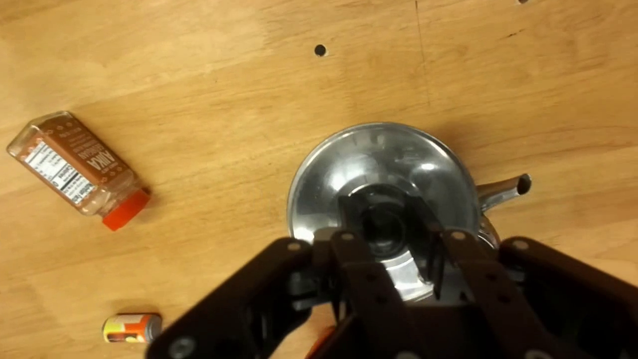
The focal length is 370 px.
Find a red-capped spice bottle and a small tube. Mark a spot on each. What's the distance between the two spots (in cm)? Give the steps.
Red-capped spice bottle: pixel (79, 162), depth ≈ 30.1 cm
Small tube: pixel (130, 328), depth ≈ 39.6 cm
Offset across the image ≈ 17.5 cm
Depth offset = 39.6 - 30.1 = 9.5 cm
Total distance = sqrt(offset across the image^2 + depth offset^2) = sqrt(17.5^2 + 9.5^2) = 19.9 cm
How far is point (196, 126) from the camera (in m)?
0.33
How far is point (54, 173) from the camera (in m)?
0.30
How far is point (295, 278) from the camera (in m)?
0.11
